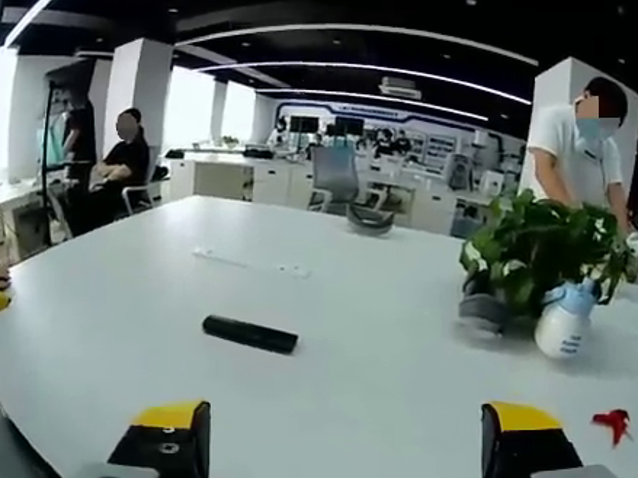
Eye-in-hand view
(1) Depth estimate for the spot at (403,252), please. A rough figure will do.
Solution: 0.90 m.
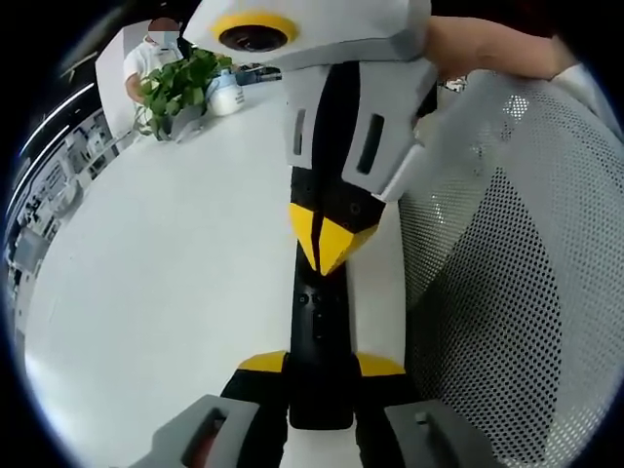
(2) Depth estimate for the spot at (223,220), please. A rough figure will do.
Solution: 0.20 m.
